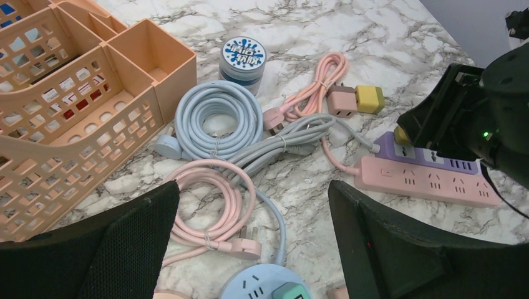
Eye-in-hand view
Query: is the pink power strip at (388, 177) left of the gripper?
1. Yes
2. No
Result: 2. No
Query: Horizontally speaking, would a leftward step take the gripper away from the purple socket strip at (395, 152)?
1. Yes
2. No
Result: 1. Yes
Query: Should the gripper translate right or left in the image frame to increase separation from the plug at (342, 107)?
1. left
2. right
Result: 1. left
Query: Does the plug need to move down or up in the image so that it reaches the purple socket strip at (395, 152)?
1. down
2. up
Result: 1. down
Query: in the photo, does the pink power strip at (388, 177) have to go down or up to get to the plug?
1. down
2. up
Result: 2. up
